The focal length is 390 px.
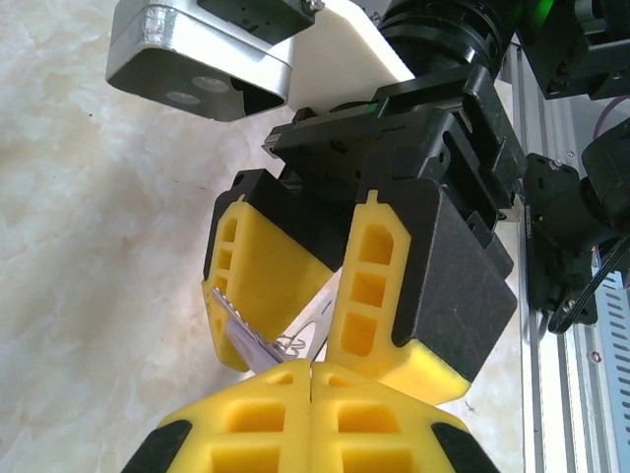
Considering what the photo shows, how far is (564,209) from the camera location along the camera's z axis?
1.247 feet

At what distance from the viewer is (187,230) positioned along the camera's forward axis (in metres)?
0.330

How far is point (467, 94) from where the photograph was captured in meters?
0.100

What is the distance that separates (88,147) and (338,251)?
0.915ft

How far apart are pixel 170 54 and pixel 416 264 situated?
72mm

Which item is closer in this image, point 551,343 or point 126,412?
point 126,412

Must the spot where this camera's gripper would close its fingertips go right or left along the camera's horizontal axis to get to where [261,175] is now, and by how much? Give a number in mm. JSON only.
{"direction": "left", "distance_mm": 19}

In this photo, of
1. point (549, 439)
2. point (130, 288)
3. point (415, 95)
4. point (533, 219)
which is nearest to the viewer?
point (415, 95)

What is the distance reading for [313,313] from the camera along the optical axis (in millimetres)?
315

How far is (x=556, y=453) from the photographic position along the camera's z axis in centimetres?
31.7

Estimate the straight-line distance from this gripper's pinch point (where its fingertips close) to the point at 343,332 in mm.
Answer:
15

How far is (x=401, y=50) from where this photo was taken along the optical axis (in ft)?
0.465

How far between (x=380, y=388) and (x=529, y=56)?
181mm

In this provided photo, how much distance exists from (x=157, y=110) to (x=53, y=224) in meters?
0.144

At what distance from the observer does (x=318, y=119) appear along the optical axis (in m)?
0.138

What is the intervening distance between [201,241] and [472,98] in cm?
26.7

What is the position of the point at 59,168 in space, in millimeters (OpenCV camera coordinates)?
(-213, -61, 328)

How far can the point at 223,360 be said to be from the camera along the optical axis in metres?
0.144

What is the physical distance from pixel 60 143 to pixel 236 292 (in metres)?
0.290

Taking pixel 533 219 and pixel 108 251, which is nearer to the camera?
pixel 108 251

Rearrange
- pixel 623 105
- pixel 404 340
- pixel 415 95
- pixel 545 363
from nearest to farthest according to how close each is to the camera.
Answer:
pixel 404 340 → pixel 415 95 → pixel 545 363 → pixel 623 105

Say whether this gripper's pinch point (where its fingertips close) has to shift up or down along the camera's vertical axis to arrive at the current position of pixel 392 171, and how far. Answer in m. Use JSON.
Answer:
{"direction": "up", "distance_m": 0.052}

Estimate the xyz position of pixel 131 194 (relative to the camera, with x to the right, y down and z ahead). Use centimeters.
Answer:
(-15.3, -3.9, 33.2)

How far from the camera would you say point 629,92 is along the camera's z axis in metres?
0.163

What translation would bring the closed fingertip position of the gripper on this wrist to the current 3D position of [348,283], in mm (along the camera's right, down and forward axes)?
(10, -23, 8)

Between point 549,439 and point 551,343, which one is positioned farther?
point 551,343

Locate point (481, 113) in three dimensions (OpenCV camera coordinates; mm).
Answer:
(46, -34, 103)
